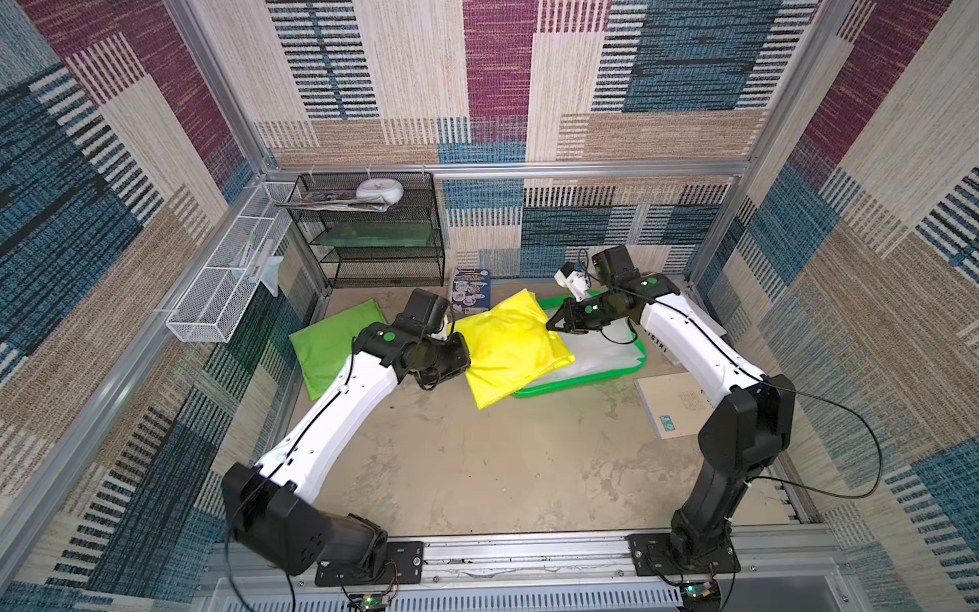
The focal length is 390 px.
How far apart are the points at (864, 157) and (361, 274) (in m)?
1.218
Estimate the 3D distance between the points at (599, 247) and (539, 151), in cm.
37.6
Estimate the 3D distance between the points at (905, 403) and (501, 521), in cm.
72.7
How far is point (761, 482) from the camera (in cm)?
84.4
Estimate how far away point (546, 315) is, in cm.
84.2
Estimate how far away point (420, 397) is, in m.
0.972
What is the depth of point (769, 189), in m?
0.919
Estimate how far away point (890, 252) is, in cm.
64.2
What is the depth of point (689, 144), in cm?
93.3
